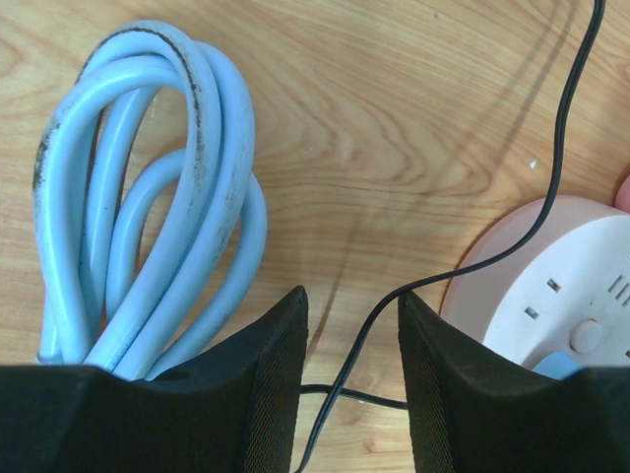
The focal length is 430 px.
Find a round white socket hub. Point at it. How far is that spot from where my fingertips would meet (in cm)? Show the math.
Where the fingertips would meet: pixel (349, 294), depth ≈ 14.9 cm
Round white socket hub: pixel (577, 298), depth ≈ 15.8 cm
Forward = object depth - fingertip depth = 15.8 - 14.9 = 0.9 cm
Right of the fingertips ≈ 8.5 cm
Down from the fingertips ≈ 0.3 cm
Total distance = √(forward² + right² + down²) = √(0.9² + 8.5² + 0.3²) = 8.6 cm
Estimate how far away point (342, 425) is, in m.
0.18
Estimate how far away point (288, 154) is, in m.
0.13
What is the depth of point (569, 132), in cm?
16.7
